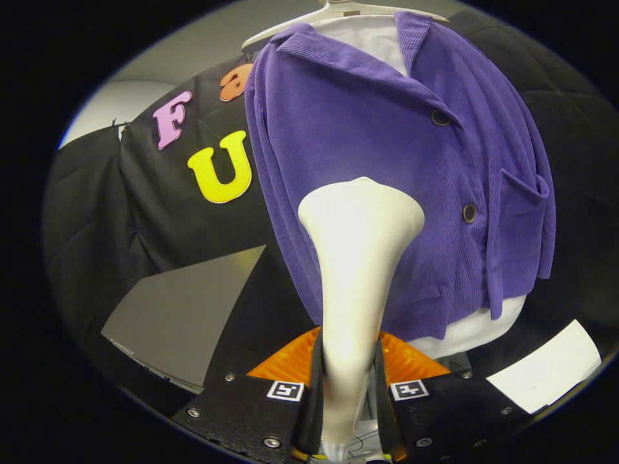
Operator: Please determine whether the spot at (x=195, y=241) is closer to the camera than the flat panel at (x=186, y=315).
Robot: no
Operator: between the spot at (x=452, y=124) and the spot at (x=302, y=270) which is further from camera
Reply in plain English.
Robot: The spot at (x=302, y=270) is more distant.
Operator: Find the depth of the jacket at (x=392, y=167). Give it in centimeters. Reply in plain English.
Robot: About 20.7 cm from the camera.
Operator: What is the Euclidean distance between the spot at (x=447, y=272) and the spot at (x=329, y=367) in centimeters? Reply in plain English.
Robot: About 19.5 cm.
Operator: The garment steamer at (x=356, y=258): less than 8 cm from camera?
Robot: no
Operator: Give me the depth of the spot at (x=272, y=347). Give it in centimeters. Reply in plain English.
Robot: I'd say 27.1 cm.
